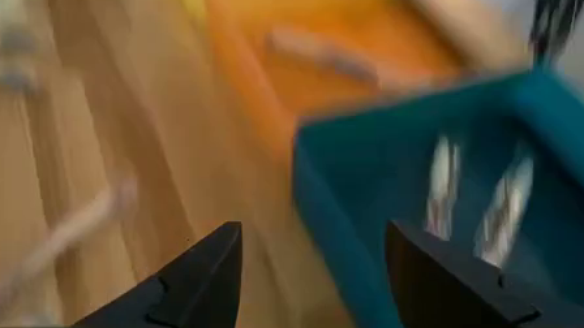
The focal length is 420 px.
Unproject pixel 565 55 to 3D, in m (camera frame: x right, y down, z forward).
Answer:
(1.318, -0.526, 2.055)

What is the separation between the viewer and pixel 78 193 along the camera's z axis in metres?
0.285

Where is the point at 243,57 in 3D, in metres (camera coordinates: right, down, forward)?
(-0.037, -0.080, 0.317)

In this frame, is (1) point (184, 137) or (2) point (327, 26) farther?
(2) point (327, 26)

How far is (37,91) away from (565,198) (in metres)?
0.442

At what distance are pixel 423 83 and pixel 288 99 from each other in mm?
134

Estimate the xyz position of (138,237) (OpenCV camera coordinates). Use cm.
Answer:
(-10.1, 4.8, 27.4)

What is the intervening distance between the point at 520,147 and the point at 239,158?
9.96 inches

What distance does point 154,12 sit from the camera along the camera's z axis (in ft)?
1.344

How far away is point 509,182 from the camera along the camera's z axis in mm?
345

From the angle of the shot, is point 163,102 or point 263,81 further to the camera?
point 163,102

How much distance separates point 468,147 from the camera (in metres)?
0.374

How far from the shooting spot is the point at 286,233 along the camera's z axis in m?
0.297

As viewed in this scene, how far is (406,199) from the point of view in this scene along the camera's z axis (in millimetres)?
332

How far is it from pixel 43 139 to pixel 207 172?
123 mm

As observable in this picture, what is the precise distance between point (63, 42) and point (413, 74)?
1.079ft

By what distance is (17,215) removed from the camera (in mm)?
268

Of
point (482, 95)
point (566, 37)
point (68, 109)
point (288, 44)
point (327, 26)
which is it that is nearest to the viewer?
point (68, 109)

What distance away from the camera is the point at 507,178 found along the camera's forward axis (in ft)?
1.148

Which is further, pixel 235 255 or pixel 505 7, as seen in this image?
pixel 505 7

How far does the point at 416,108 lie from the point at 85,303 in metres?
0.265

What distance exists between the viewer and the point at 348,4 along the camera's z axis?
0.468 metres

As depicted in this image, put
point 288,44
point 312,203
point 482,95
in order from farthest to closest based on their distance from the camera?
point 288,44, point 482,95, point 312,203
